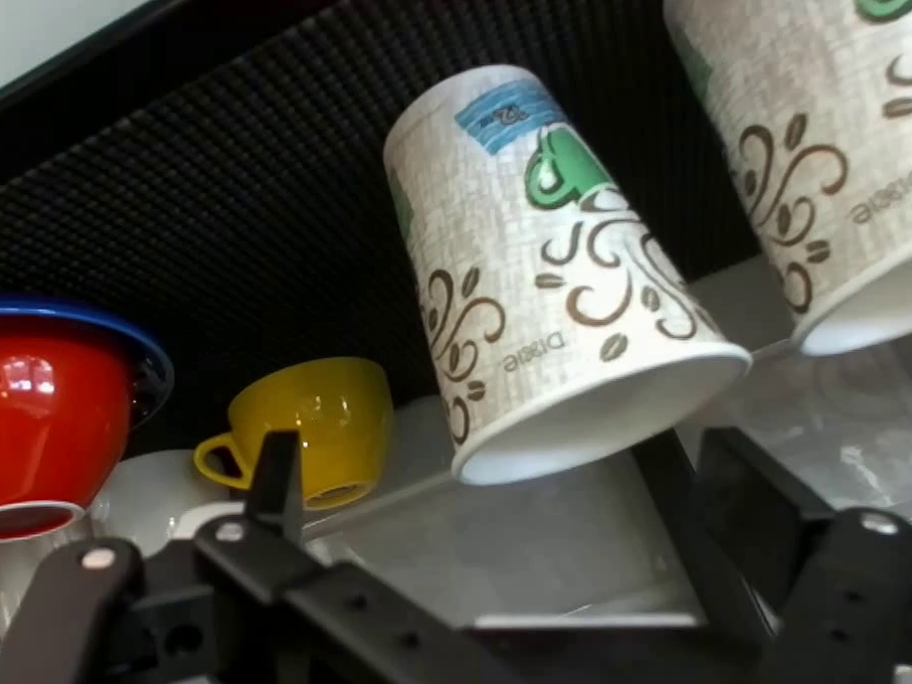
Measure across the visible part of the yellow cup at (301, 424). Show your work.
Real size ~ 8.9 cm
Endpoints: (229, 404), (388, 448)
Size in the image = sqrt((388 - 229)**2 + (448 - 404)**2) = 165 px
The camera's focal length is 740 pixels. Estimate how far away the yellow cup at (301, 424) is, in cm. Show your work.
Depth = focal length * real size / size in the image = 740 * 8.9 / 165 = 39.9 cm
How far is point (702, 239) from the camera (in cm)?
38.9
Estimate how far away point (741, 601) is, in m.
0.38
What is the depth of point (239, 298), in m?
0.31
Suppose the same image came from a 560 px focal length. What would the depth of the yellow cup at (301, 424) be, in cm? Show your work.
Depth = focal length * real size / size in the image = 560 * 8.9 / 165 = 30.2 cm
